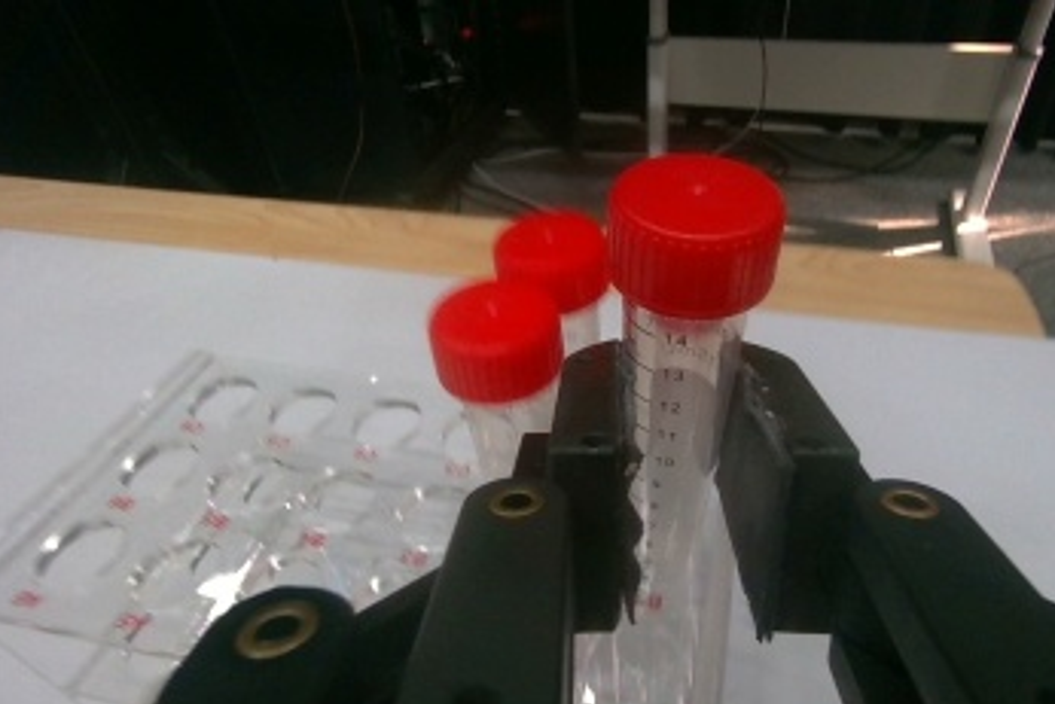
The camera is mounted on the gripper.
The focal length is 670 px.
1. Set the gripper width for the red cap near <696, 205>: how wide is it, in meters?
roughly 0.016m
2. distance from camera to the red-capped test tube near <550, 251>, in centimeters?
It's roughly 11.6cm from the lens.
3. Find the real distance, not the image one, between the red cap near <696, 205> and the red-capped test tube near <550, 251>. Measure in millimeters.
Close to 57mm.
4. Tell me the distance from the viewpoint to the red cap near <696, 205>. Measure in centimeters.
Around 6.2cm.
